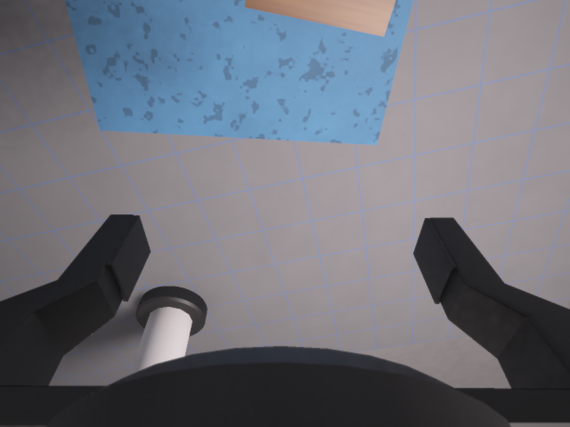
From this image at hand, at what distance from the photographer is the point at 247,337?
50.8 cm

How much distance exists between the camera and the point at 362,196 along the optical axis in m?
0.36

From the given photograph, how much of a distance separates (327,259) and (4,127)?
13.79 inches

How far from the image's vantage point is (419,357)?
1947 mm

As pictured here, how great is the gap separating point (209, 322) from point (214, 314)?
0.066 ft

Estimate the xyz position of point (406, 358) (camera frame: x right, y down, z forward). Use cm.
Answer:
(70.5, 83.9, 194.8)

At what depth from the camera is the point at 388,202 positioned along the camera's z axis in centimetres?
36.5

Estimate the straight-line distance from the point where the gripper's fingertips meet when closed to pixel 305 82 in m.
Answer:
0.22

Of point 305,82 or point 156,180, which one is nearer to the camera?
point 305,82

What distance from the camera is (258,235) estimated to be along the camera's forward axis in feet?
1.27

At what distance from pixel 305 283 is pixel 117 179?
0.25 metres

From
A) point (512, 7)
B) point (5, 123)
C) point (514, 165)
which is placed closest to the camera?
point (512, 7)

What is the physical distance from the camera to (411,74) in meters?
0.28

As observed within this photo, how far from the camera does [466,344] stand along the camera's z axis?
188.4 cm

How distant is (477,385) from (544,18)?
252.3 centimetres

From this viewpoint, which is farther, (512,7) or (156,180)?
(156,180)

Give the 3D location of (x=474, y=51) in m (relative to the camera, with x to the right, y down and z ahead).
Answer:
(0.155, -0.134, 0.276)

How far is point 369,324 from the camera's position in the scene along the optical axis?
497mm

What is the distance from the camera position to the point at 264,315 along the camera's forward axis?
477mm

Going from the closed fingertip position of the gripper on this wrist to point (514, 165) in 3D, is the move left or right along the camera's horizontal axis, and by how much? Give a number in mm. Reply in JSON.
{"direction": "right", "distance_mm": 235}

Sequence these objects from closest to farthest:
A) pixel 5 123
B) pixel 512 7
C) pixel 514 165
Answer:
pixel 512 7
pixel 5 123
pixel 514 165

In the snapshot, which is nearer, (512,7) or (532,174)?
(512,7)

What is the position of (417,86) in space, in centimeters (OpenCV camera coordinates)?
(11.5, -11.0, 29.2)

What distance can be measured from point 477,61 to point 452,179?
115 millimetres

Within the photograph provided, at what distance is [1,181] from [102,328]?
0.813 ft

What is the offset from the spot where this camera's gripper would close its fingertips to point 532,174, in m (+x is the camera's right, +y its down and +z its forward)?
(0.258, -0.047, 0.250)
